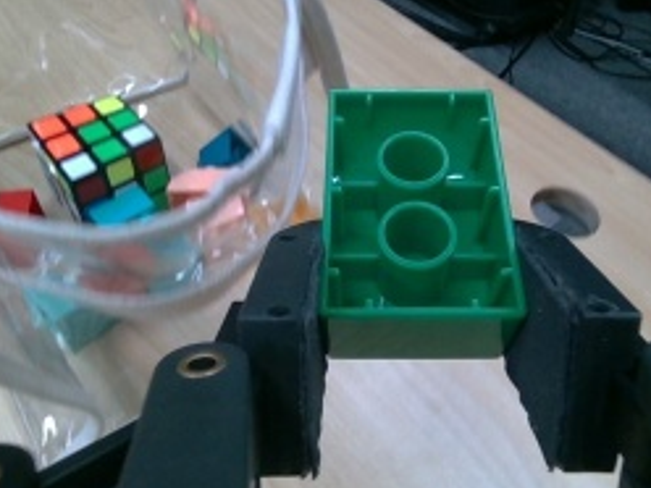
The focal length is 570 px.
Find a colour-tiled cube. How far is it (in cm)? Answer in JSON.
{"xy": [98, 145], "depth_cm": 31.7}
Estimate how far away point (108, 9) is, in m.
0.520
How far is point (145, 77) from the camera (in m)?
0.458
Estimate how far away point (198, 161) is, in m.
0.384
